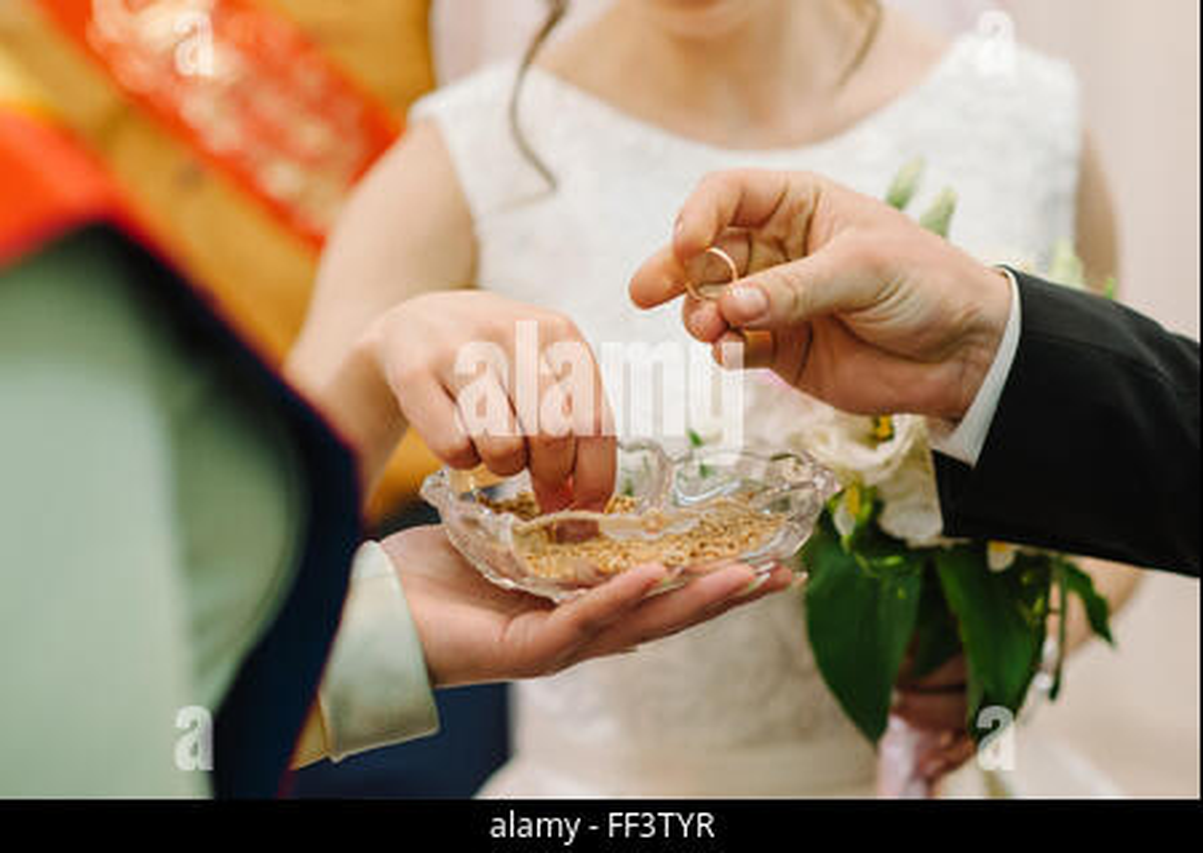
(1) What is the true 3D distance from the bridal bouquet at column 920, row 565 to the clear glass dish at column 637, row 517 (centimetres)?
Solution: 21.2cm
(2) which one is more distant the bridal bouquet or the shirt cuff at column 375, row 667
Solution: The bridal bouquet
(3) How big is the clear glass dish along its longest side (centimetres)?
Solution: 16.8cm
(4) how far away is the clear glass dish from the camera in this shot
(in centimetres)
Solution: 80.8cm
